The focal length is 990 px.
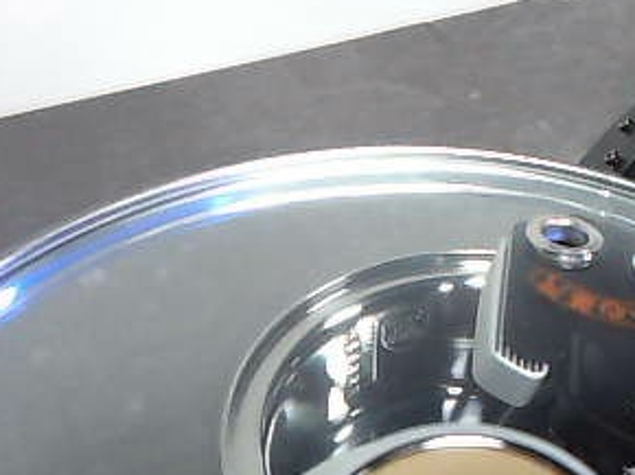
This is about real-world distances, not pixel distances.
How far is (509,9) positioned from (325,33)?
0.205 meters

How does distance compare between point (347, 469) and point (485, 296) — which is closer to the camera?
point (347, 469)

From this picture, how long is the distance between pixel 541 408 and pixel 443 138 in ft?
2.192

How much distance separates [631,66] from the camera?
3.109 feet

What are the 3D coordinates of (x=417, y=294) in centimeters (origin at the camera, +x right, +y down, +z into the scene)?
(2.1, 1.2, 20.8)

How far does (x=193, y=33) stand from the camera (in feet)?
2.992

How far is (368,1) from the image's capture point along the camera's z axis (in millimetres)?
970

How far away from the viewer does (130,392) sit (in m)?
0.199

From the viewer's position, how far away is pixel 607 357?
20.6 centimetres

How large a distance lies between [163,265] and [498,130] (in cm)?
69.5

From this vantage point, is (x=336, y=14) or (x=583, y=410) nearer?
(x=583, y=410)

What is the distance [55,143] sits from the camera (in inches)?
33.95

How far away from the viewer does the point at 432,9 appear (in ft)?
3.306

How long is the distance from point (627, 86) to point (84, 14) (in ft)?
1.563

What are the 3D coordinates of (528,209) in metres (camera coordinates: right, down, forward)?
(0.045, -0.006, 0.213)

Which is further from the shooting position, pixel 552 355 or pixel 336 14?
pixel 336 14

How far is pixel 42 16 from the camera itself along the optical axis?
848 millimetres

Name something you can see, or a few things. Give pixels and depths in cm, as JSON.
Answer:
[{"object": "lid", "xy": [75, 403], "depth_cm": 19.6}]
